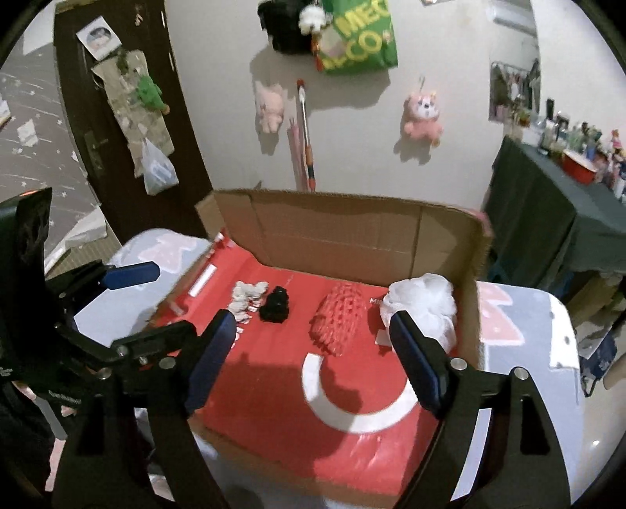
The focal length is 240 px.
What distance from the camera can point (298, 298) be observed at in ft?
1.08

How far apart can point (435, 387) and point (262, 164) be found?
1504 millimetres

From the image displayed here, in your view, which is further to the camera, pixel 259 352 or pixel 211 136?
pixel 211 136

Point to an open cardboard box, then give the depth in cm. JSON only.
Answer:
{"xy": [333, 243], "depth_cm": 30.5}

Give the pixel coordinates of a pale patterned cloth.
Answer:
(520,313)

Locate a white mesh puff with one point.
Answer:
[425,304]

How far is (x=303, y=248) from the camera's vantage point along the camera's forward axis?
13.07 inches

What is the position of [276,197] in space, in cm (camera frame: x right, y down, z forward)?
(-4.3, -6.4, 29.1)

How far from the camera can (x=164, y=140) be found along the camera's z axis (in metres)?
1.15

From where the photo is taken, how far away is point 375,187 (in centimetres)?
125.4

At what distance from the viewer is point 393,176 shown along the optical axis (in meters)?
1.17

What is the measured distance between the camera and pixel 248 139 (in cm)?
132.0

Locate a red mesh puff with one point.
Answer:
(337, 318)

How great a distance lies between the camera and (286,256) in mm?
357

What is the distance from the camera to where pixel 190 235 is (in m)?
1.54

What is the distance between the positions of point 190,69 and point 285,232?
150.6cm

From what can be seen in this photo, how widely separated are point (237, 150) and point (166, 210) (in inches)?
23.35

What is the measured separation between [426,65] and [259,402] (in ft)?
4.01

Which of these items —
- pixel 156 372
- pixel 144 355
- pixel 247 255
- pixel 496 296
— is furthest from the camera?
pixel 247 255

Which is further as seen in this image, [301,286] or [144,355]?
[301,286]

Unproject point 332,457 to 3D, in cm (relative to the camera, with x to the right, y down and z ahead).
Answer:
(2.1, 20.0, 16.8)
